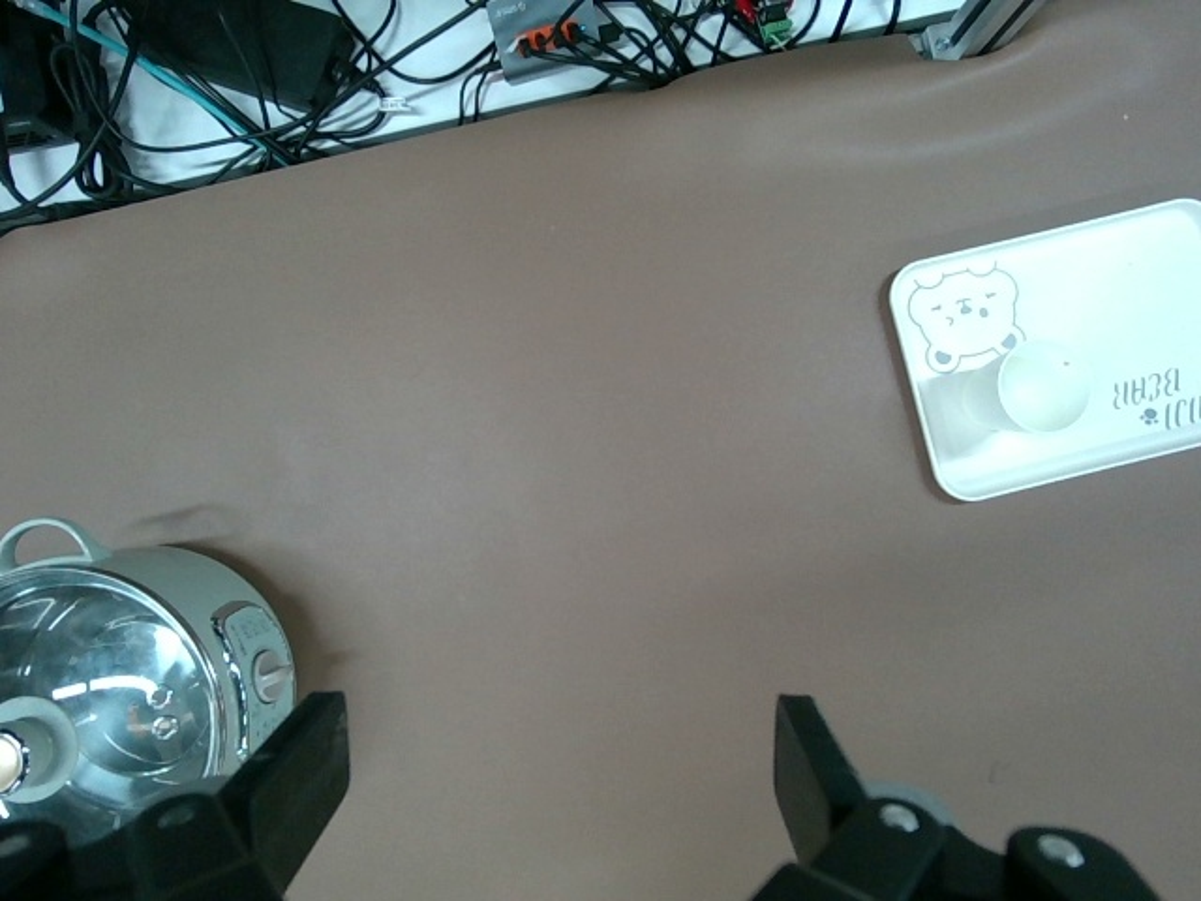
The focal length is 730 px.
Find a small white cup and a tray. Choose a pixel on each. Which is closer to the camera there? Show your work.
Small white cup: pixel (1036, 389), depth ≈ 57.5 cm
Tray: pixel (1108, 286), depth ≈ 66.0 cm
Compare the depths: 57.5 < 66.0
Closer: small white cup
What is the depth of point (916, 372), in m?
0.655
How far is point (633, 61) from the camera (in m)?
0.661
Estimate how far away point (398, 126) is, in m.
0.679
